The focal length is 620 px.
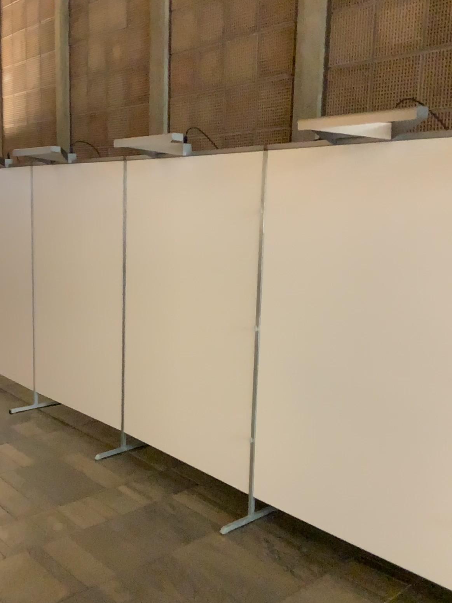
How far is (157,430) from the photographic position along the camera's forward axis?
3877mm

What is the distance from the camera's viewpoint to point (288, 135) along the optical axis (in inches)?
127

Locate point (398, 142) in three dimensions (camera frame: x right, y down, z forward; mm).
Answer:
(704, -649, 2522)

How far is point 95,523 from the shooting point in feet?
10.5

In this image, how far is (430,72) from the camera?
265 cm

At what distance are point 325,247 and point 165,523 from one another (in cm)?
165

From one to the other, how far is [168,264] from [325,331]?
118 cm

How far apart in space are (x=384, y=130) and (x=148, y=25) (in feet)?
7.52

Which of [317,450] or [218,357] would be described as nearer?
[317,450]

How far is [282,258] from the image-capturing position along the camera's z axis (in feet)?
9.86

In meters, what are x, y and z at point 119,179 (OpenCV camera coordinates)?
(-0.69, -0.79, 4.00)

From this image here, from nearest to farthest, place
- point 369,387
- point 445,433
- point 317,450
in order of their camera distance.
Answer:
point 445,433 → point 369,387 → point 317,450

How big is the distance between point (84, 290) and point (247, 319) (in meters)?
1.63

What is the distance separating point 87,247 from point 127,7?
64.2 inches

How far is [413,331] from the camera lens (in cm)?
253

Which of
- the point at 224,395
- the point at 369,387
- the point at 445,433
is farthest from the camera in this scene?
the point at 224,395

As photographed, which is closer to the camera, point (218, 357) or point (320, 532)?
point (320, 532)

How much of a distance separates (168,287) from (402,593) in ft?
6.57

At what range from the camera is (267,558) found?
9.59ft

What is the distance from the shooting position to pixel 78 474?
12.4 feet

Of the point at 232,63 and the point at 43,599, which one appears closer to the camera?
the point at 43,599

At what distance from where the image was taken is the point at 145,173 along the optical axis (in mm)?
3792

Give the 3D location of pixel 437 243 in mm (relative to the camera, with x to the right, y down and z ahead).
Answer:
(829, -226, 2436)
